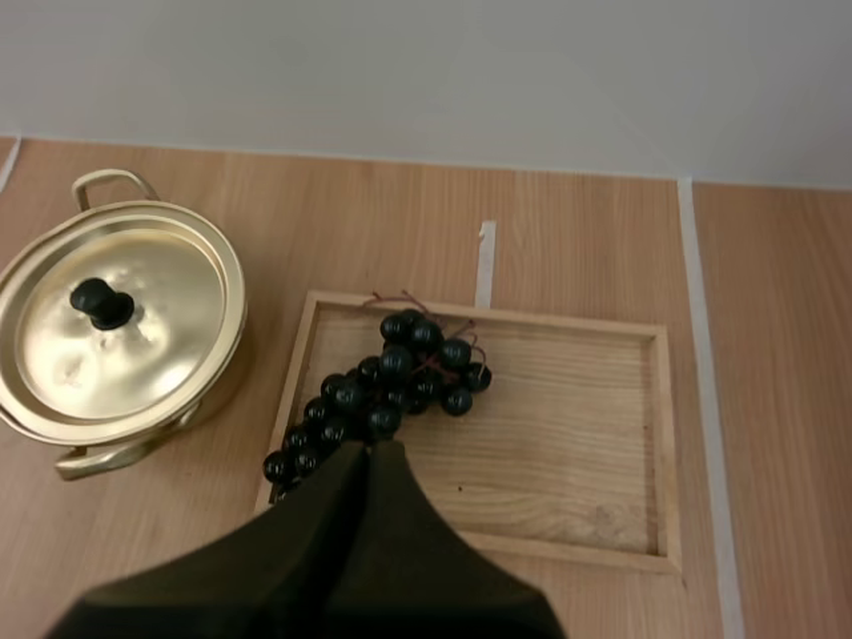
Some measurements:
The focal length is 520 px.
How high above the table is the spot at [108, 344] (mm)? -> Its height is 77 millimeters.
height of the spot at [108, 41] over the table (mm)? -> It's 112 millimeters up.
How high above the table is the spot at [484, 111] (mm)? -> Its height is 63 millimeters.
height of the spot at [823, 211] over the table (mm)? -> Its height is 0 millimeters.
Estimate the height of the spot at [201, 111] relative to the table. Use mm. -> It's 47 millimeters up.
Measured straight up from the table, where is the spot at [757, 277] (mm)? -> Its height is 0 millimeters.
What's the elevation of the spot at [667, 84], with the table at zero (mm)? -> It's 97 millimeters up.
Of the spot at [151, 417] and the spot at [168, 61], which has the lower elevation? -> The spot at [151, 417] is lower.
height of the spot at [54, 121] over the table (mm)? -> Its height is 24 millimeters.
